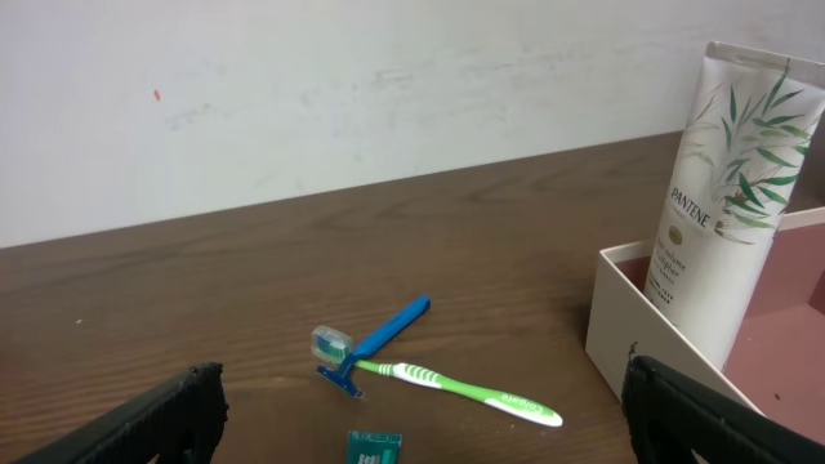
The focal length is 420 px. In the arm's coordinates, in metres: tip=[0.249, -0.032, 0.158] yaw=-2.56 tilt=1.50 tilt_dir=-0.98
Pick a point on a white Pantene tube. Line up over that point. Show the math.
White Pantene tube: at (761, 94)
Going straight down, the gripper lands: below the image
Offset right in the image ≈ 0.146 m
Offset up in the image ≈ 0.112 m
Image right, in the arm's axes = (cos(yaw), sin(yaw)) = (cos(-2.56), sin(-2.56)) = (-0.836, -0.549)
Image up, in the arm's axes = (-sin(yaw), cos(yaw)) = (0.549, -0.836)
Move = offset right * image right + offset up * image up = 0.146 * (-0.836, -0.549) + 0.112 * (0.549, -0.836) = (-0.061, -0.174) m
Target = tip + move = (0.249, -0.032) + (-0.061, -0.174) = (0.188, -0.206) m
Distance to move = sqrt((-0.061)^2 + (-0.174)^2) = 0.184 m
Lined up before the move (within 0.02 m)? 0.184 >= 0.02, so no
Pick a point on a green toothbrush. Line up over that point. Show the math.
Green toothbrush: at (330, 342)
Going straight down, the gripper lands: below the image
Offset right in the image ≈ -0.078 m
Offset up in the image ≈ 0.169 m
Image right, in the arm's axes = (cos(yaw), sin(yaw)) = (cos(-2.56), sin(-2.56)) = (-0.836, -0.549)
Image up, in the arm's axes = (-sin(yaw), cos(yaw)) = (0.549, -0.836)
Move = offset right * image right + offset up * image up = -0.078 * (-0.836, -0.549) + 0.169 * (0.549, -0.836) = (0.158, -0.098) m
Target = tip + move = (0.249, -0.032) + (0.158, -0.098) = (0.407, -0.130) m
Distance to move = sqrt(0.158^2 + (-0.098)^2) = 0.186 m
Lined up before the move (within 0.02 m)? 0.186 >= 0.02, so no
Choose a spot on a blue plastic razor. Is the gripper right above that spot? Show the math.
Blue plastic razor: at (391, 329)
Going straight down, the gripper lands: below the image
Offset right in the image ≈ -0.034 m
Offset up in the image ≈ 0.190 m
Image right, in the arm's axes = (cos(yaw), sin(yaw)) = (cos(-2.56), sin(-2.56)) = (-0.836, -0.549)
Image up, in the arm's axes = (-sin(yaw), cos(yaw)) = (0.549, -0.836)
Move = offset right * image right + offset up * image up = -0.034 * (-0.836, -0.549) + 0.190 * (0.549, -0.836) = (0.133, -0.140) m
Target = tip + move = (0.249, -0.032) + (0.133, -0.140) = (0.382, -0.172) m
Distance to move = sqrt(0.133^2 + (-0.140)^2) = 0.193 m
Lined up (within 0.02 m)? 0.193 >= 0.02, so no
